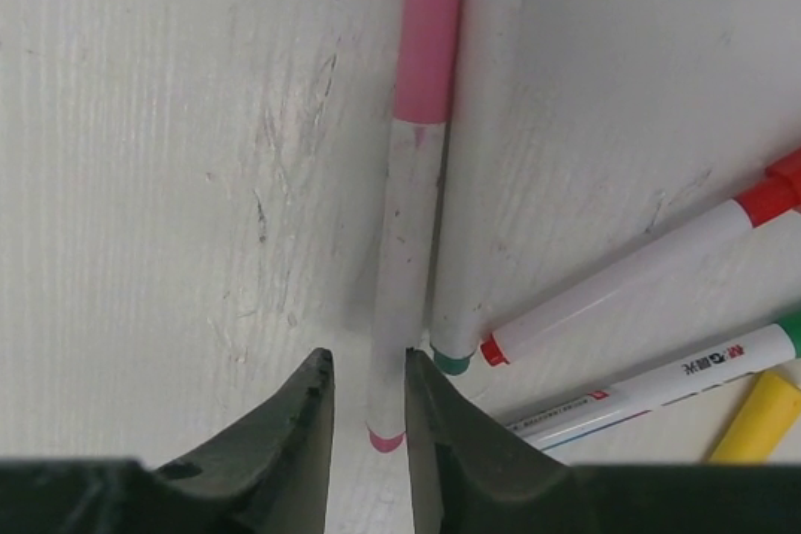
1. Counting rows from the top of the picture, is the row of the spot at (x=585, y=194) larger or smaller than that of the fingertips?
The row number is smaller for the spot at (x=585, y=194).
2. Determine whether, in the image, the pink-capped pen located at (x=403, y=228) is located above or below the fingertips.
The pink-capped pen located at (x=403, y=228) appears above the fingertips in the image.
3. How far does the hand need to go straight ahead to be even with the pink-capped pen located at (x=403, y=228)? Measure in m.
I'd say 0.019 meters.
